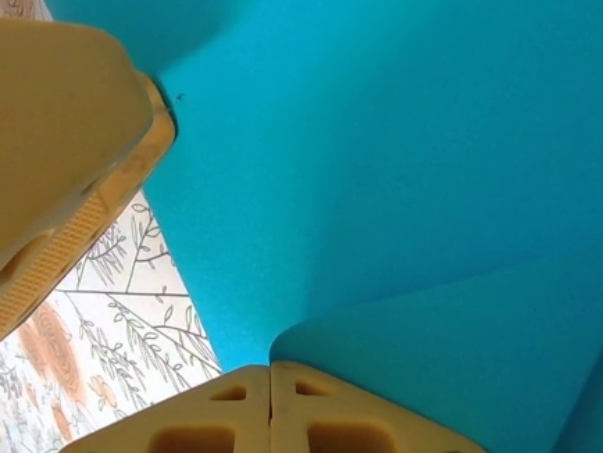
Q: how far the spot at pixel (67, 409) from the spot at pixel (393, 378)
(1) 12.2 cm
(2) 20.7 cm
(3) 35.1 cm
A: 2
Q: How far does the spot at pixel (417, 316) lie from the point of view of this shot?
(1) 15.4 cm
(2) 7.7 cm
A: 2
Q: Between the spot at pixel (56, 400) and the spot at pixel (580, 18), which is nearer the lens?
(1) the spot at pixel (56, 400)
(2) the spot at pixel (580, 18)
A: 2
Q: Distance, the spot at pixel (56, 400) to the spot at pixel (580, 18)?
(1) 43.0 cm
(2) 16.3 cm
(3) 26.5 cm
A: 3
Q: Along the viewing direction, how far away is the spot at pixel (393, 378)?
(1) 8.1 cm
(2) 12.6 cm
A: 1
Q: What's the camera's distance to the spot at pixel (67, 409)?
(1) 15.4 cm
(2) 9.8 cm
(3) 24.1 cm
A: 3
